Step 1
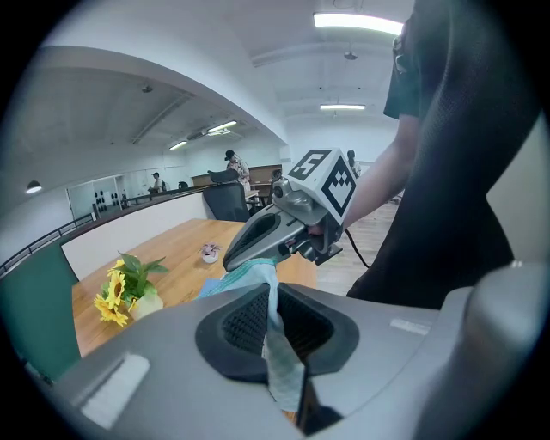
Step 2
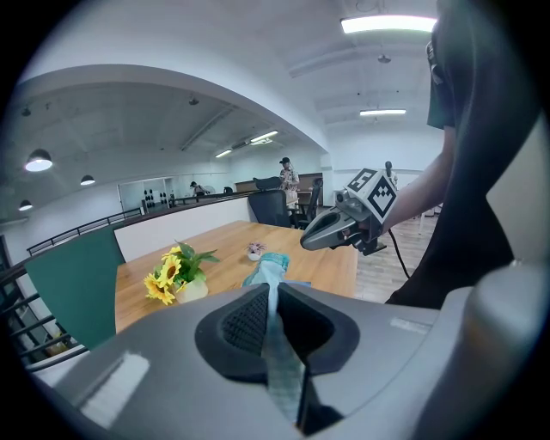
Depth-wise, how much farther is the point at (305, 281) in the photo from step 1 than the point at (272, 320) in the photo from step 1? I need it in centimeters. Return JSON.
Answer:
{"result_cm": 28.7}
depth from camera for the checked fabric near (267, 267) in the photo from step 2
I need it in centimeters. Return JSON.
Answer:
{"result_cm": 11.6}
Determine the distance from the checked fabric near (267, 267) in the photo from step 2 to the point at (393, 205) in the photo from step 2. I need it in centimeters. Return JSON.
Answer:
{"result_cm": 23.0}
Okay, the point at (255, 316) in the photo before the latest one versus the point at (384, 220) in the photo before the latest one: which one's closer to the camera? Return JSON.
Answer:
{"result": "point at (255, 316) in the photo before the latest one"}
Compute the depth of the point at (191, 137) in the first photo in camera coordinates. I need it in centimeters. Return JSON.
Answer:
{"result_cm": 395.6}
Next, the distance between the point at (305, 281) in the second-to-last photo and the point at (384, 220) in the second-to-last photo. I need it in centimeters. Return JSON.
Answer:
{"result_cm": 338.2}
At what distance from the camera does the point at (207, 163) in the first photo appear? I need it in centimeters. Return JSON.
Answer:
{"result_cm": 470.6}
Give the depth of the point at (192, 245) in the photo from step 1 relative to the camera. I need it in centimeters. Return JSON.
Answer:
{"result_cm": 60.8}
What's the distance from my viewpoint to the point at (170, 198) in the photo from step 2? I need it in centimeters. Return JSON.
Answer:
{"result_cm": 439.1}
